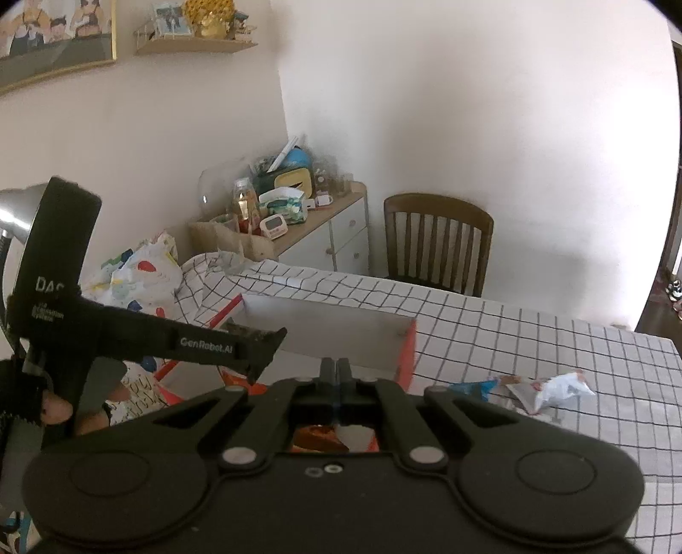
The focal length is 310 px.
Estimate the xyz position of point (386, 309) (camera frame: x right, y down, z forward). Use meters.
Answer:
(0.097, 0.034, 0.575)

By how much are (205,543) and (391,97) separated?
1.20 meters

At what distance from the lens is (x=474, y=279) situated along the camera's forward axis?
41.85 inches

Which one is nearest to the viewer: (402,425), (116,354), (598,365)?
(402,425)

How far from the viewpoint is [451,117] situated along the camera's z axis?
35.66 inches

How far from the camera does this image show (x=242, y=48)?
81.9 cm

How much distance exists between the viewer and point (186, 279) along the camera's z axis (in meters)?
0.70

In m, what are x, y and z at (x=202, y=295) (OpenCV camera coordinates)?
(-0.293, 0.011, 0.669)

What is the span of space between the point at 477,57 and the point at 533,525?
1144 mm

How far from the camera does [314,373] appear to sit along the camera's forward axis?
45.7 centimetres

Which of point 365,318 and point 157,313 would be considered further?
point 157,313

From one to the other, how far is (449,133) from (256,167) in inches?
27.38

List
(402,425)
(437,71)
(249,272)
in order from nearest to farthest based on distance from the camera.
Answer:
(402,425) → (249,272) → (437,71)

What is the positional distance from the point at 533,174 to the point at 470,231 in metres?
0.31

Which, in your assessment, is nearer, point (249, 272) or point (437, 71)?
point (249, 272)

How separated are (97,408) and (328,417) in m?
0.15

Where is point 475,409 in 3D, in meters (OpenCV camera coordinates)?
(0.038, 0.032, 0.074)

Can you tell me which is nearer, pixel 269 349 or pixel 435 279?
pixel 269 349

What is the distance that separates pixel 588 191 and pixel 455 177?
49.6 centimetres

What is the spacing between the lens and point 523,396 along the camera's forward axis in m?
0.33

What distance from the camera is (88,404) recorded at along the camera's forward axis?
133 millimetres

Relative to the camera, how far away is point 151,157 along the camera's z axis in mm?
732

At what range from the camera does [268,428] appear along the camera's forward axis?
6.8 centimetres
